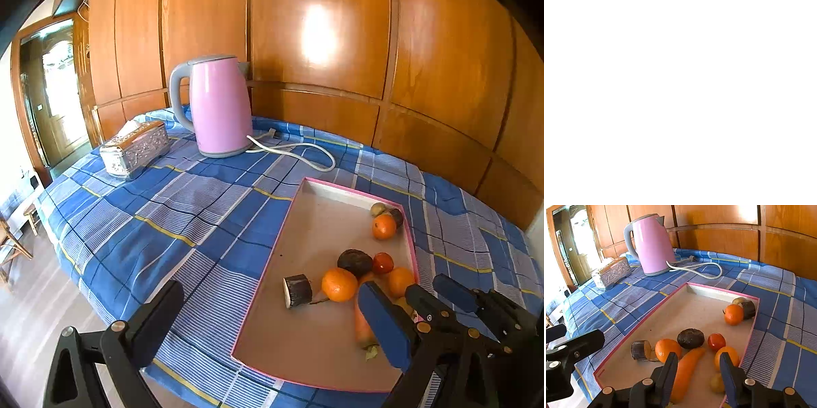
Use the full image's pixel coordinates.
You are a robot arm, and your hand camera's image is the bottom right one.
Can you see whether the red fruit seen at (x=716, y=341) or the pale fruit seen at (x=738, y=300) is farther from the camera? Tell me briefly.
=> The pale fruit, by depth.
Jaw opening for the dark round fruit seen at (x=690, y=338), in centimetres? Tell me briefly.
=> About 4.3 centimetres.
